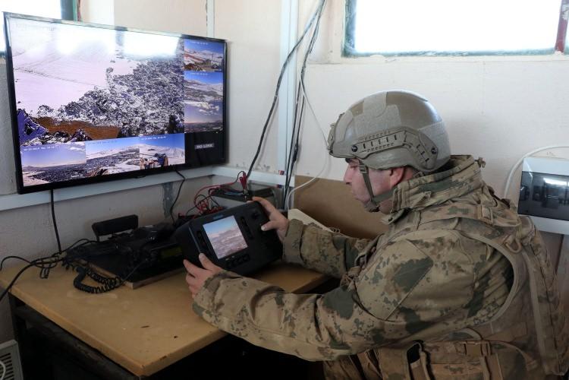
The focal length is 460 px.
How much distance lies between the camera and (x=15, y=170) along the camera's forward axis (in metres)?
1.46

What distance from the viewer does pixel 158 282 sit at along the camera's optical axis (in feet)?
4.64

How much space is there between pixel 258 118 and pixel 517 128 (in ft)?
3.41

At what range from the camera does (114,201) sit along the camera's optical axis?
5.93ft

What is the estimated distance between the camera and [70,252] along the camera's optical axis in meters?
1.52

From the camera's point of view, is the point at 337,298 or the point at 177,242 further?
the point at 177,242

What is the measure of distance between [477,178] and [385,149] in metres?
0.24

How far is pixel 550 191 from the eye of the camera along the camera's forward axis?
139cm

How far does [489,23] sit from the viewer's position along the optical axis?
1.46 meters

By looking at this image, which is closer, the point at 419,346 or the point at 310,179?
the point at 419,346

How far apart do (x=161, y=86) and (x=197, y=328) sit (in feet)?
3.34

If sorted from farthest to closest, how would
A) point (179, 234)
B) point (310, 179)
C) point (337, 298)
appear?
1. point (310, 179)
2. point (179, 234)
3. point (337, 298)

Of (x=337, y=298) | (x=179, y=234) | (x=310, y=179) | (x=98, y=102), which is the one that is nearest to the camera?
(x=337, y=298)

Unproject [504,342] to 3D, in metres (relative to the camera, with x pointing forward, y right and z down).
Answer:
(1.07, 0.51, 0.35)

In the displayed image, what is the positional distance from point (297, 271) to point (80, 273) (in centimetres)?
67

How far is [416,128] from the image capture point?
114 centimetres

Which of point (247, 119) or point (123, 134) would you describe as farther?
point (247, 119)

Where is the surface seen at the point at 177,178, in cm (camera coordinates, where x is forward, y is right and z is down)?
(202, -47, -5)

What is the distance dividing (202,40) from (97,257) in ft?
3.16

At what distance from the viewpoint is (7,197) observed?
147cm

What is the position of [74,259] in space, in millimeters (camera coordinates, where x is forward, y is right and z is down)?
(1477, -671, 222)

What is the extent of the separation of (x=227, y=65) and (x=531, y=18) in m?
1.21

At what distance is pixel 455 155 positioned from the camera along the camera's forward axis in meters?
1.25
